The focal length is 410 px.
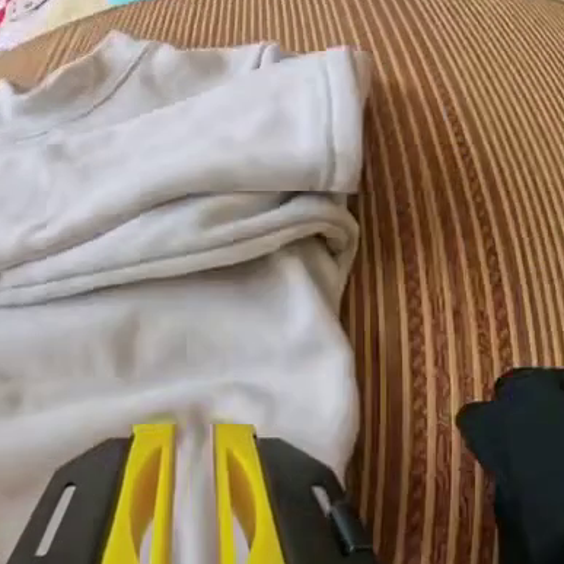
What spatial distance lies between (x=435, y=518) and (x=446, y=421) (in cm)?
5.3

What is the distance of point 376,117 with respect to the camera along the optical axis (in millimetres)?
337

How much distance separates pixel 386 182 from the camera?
301mm

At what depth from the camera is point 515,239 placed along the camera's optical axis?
27.1 centimetres

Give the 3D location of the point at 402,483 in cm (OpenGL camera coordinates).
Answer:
(6.9, -10.1, -19.9)

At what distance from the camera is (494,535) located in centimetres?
17.9

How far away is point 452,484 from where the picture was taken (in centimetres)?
19.7

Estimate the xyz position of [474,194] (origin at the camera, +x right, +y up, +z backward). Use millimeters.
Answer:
(137, 70, -291)

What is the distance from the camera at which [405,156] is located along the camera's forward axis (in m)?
0.313

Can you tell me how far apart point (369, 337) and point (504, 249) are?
11.7cm

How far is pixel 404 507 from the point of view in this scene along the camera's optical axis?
192 millimetres

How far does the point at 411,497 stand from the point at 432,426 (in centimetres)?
4.1

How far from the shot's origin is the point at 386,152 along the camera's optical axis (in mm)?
317

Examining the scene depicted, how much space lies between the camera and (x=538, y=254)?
26.3cm

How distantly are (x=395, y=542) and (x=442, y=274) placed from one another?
162 millimetres

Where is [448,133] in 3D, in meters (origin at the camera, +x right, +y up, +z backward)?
(0.132, 0.124, -0.323)
